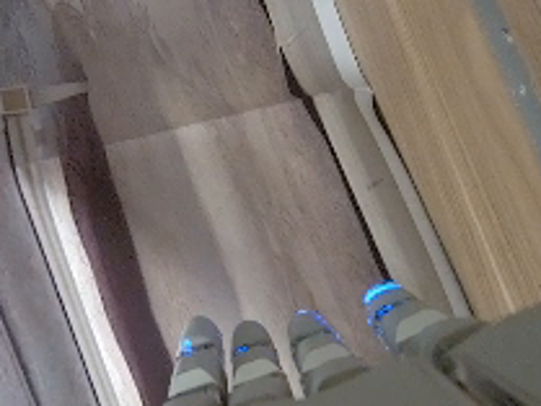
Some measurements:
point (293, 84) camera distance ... 19.2in
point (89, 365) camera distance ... 15.2in
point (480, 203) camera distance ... 14.7in
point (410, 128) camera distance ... 17.5in
